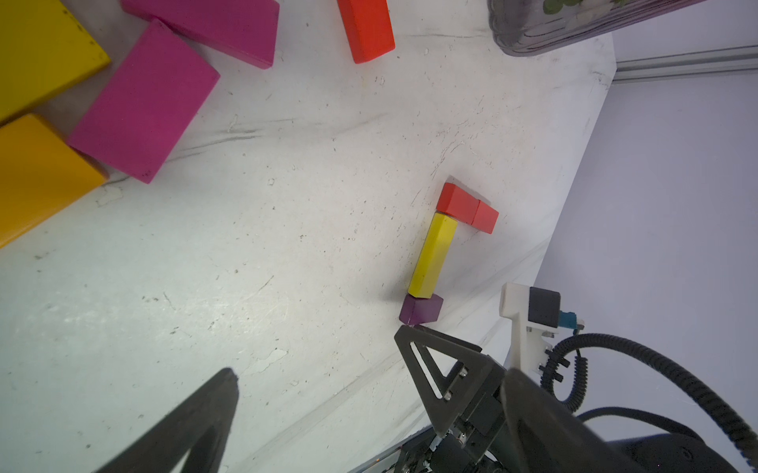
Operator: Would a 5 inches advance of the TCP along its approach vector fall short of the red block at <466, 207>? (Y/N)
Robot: Y
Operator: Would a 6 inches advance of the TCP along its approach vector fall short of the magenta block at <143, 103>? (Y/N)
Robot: N
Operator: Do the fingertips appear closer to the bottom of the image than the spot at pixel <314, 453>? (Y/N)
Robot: N
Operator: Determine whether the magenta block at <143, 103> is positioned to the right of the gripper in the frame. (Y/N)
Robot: N
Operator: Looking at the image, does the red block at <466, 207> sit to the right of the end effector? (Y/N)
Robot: Y
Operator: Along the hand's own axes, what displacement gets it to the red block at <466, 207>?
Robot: right by 4.2 inches / down by 1.0 inches / forward by 8.6 inches
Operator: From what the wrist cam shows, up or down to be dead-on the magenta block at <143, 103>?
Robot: up
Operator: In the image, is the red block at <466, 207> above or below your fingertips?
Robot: above
